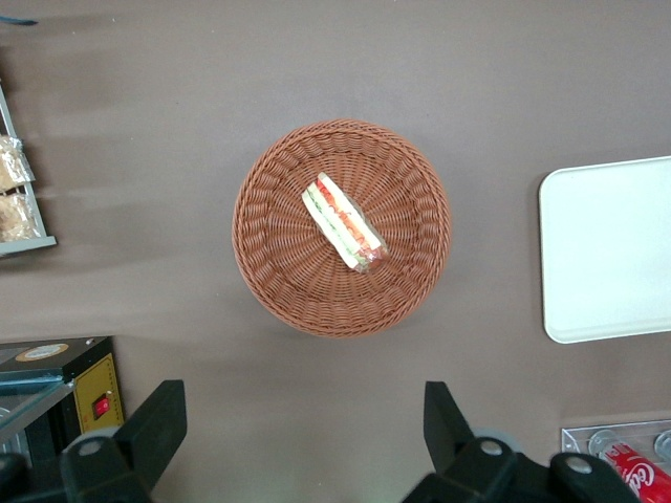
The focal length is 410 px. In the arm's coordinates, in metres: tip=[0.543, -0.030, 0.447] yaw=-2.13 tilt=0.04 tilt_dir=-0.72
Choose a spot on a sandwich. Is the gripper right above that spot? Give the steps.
Sandwich: pixel (344, 222)
Going straight down, the gripper lands at: (326, 255)
Gap right in the picture ≈ 0.024 m
Gap up in the picture ≈ 0.050 m
Picture right, in the arm's axes = (cos(yaw), sin(yaw)) = (cos(-2.13), sin(-2.13)) = (-0.531, -0.848)
Picture up, in the arm's axes = (-sin(yaw), cos(yaw)) = (0.848, -0.531)
Move = gap right · picture right + gap up · picture up = 0.024 · (-0.531, -0.848) + 0.050 · (0.848, -0.531) = (0.030, -0.047) m
Goal = tip + move = (0.543, -0.030) + (0.030, -0.047) = (0.573, -0.077) m
Distance to move = √(0.030² + (-0.047)²) = 0.056 m
Lined up (within 0.02 m)? 0.056 ≥ 0.02, so no
